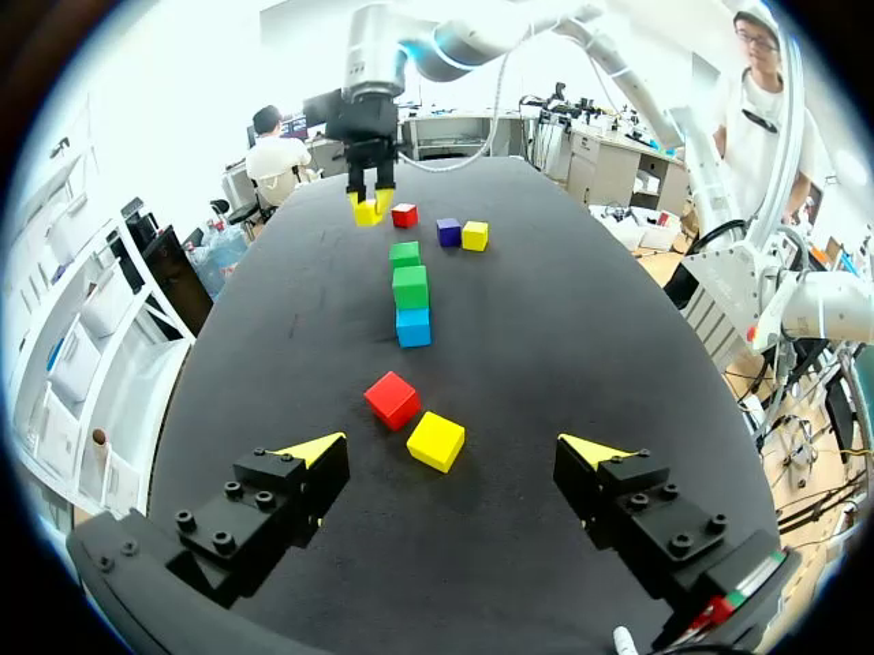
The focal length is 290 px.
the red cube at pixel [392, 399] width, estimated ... 1.6 inches.
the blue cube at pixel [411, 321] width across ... 1.2 inches.
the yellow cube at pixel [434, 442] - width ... 1.4 inches.
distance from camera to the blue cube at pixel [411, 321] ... 10.4 inches.
